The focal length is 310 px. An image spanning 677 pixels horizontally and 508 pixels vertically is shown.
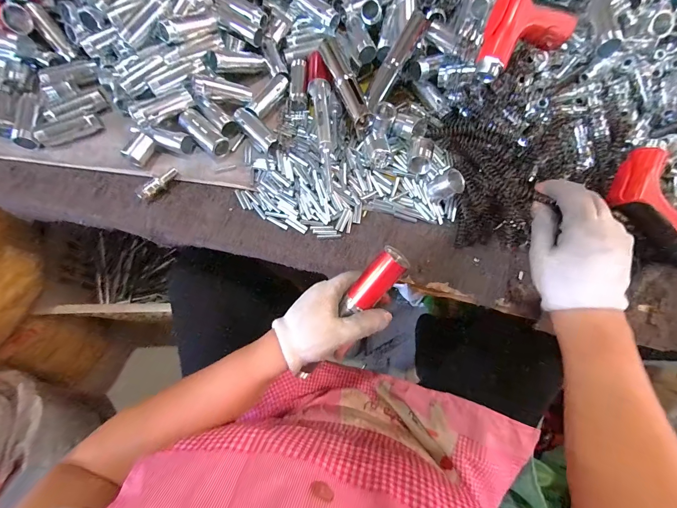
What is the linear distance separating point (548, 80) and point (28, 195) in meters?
0.660

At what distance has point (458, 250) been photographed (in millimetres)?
366

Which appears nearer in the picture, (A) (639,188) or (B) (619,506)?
(B) (619,506)

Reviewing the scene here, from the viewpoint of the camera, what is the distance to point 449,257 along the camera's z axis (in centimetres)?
36.4

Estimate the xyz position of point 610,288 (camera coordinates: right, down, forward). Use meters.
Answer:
(0.233, 0.030, 0.263)

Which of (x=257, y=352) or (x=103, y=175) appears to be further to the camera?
(x=103, y=175)

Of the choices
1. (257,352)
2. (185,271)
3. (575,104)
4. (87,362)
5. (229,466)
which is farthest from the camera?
(87,362)

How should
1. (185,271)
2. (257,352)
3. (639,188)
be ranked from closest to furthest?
(257,352), (639,188), (185,271)

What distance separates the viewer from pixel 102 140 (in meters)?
0.390

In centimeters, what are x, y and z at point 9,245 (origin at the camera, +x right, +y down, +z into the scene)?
(-53.7, -1.4, 50.2)

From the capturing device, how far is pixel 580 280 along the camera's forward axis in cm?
25.3

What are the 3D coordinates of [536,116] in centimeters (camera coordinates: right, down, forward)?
(23.5, -16.4, 36.6)

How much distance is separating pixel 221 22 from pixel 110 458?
51.1cm

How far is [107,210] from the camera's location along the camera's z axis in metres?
0.378

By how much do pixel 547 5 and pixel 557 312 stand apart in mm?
318

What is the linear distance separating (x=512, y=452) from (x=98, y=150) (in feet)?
2.179

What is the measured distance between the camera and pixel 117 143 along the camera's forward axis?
388mm

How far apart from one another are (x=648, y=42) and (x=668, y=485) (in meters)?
0.458

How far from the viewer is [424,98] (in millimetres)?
422

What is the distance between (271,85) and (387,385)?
490mm

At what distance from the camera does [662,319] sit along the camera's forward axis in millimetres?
343

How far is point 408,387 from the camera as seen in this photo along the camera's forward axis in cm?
49.3

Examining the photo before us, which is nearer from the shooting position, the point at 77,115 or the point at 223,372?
the point at 223,372
